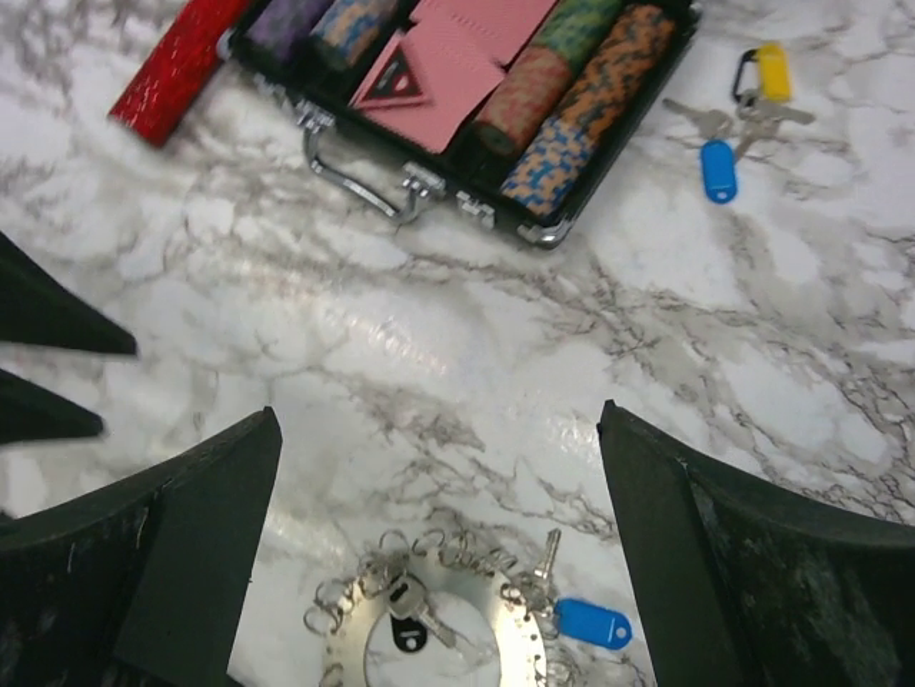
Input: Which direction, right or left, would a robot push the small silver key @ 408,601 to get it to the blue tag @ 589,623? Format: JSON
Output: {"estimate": "right"}
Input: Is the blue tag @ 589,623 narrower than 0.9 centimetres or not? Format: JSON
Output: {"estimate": false}
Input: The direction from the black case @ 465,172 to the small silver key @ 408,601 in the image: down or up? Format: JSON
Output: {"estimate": "down"}
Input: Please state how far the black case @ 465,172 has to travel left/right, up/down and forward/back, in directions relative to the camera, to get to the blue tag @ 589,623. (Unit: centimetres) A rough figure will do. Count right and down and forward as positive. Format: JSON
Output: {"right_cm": 8, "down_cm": 29, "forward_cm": -5}
